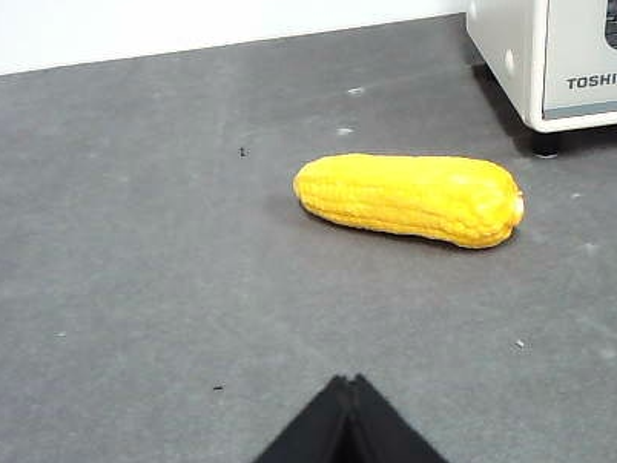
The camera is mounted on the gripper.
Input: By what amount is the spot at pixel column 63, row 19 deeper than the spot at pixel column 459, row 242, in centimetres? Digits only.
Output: 37.1
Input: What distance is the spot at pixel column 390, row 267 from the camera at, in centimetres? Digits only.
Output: 36.4
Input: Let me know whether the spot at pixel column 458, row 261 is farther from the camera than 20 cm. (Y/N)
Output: Y.
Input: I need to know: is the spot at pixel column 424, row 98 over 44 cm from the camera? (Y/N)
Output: Y.
